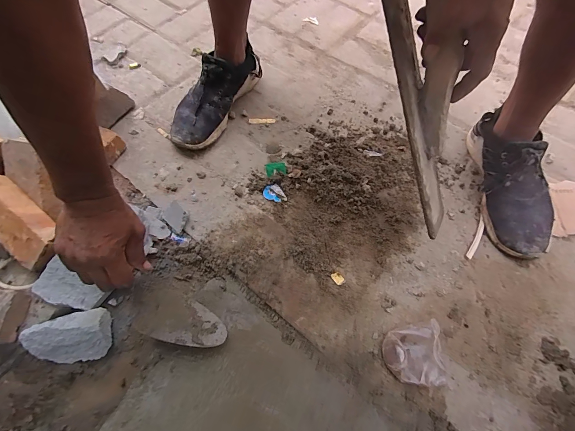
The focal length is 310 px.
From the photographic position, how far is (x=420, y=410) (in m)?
0.43

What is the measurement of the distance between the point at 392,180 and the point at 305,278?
0.867 ft

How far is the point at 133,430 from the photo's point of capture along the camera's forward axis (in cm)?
36.6

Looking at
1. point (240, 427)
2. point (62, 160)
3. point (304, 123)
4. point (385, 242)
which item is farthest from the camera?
point (304, 123)

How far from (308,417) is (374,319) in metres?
0.17

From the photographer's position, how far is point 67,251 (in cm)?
38.5

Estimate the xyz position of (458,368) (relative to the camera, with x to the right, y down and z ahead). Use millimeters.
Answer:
(256, 229, 458)

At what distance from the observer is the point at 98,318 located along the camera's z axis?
471mm

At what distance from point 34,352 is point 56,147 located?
12.48 inches

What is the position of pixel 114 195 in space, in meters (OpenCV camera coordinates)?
(-0.227, -0.026, 0.402)

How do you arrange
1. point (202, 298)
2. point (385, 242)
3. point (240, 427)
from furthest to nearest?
1. point (385, 242)
2. point (202, 298)
3. point (240, 427)

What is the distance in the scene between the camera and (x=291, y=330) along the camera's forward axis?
48.7 cm

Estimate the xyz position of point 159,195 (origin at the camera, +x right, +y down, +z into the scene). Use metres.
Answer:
(-0.251, -0.038, 0.598)

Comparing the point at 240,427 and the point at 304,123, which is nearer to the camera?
the point at 240,427

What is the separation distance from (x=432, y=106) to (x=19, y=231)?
2.112ft

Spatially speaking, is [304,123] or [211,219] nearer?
[211,219]

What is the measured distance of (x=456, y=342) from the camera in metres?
0.47

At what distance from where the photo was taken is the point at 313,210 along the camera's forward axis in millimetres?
583

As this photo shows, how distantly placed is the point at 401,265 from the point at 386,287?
5.0cm

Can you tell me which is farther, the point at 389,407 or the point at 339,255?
the point at 339,255

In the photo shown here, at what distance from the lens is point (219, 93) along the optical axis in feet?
2.10

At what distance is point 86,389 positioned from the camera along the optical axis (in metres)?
0.46

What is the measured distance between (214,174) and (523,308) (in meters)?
0.60
